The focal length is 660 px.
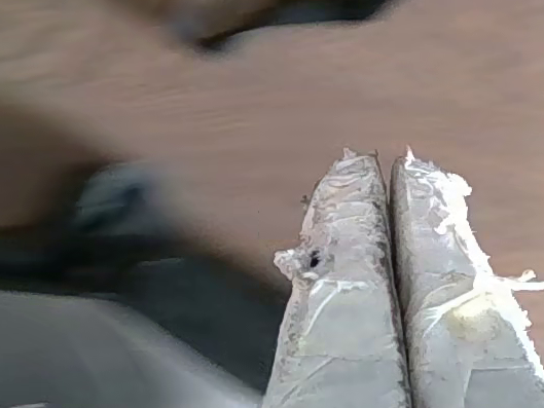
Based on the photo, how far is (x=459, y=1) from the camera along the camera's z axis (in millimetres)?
499

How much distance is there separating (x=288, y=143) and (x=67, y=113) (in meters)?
0.22

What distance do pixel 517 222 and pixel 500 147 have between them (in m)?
0.07

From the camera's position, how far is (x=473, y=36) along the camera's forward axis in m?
0.51

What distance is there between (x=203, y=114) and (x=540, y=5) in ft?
0.98

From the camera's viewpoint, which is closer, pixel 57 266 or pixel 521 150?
pixel 57 266

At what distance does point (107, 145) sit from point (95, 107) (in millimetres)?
38

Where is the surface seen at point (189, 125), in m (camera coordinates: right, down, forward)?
(-0.074, -0.071, 0.619)

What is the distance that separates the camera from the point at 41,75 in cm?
64.6

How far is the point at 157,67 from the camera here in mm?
604

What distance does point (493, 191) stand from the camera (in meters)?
0.55

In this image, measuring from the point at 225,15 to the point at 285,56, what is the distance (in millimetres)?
60

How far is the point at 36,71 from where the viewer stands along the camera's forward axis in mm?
646

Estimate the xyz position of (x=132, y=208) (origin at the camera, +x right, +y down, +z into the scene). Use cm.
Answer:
(-11.8, 0.4, 58.2)

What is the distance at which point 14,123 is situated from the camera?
2.232 feet

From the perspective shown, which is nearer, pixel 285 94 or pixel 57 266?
pixel 57 266

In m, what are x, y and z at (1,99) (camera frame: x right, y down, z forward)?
(-0.261, -0.102, 0.672)

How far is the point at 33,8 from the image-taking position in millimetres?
619

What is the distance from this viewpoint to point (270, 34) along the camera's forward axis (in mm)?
557

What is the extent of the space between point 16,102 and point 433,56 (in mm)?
402
